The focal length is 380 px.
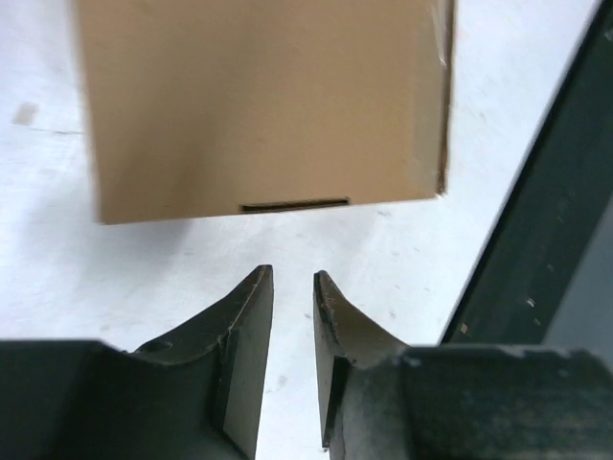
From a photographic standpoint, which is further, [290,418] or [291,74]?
[290,418]

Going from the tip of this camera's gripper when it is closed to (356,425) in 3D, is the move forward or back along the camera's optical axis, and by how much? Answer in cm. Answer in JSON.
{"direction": "back", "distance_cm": 10.2}

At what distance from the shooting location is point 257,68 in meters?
0.17

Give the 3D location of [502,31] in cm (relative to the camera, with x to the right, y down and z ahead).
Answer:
(16.1, -16.5, 30.3)

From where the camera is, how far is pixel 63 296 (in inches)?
8.24

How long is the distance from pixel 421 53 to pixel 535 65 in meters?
0.20

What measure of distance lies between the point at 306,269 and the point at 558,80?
0.30 meters

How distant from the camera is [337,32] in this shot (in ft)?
0.58

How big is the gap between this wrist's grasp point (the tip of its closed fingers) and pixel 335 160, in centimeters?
7.0

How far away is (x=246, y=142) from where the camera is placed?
17.1 cm

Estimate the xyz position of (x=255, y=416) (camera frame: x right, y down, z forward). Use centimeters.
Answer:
(-1.4, 5.2, 10.7)

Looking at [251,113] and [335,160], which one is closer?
[251,113]

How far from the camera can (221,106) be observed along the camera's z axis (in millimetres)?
164

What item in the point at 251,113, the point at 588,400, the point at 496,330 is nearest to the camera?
the point at 588,400

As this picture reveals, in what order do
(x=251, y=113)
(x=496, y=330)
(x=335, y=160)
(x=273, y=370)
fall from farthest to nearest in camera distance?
(x=496, y=330) > (x=273, y=370) > (x=335, y=160) > (x=251, y=113)

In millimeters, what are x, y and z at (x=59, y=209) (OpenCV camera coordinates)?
(-131, -13, 200)

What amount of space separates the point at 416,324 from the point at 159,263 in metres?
0.22

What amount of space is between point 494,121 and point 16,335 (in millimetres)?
373

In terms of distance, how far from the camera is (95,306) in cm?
21.7

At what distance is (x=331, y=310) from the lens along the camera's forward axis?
0.10 meters

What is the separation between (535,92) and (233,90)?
30.0 centimetres

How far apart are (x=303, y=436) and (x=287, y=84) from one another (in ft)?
0.87

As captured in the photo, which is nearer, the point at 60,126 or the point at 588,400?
the point at 588,400

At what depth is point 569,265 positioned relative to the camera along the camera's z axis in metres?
0.41

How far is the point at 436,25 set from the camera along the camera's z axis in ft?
0.66

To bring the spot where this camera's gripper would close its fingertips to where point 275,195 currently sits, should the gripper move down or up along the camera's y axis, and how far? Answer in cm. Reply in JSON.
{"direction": "up", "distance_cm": 3.6}

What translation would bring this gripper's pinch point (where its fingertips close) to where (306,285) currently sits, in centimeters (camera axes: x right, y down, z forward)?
(0.6, 2.0, 12.5)
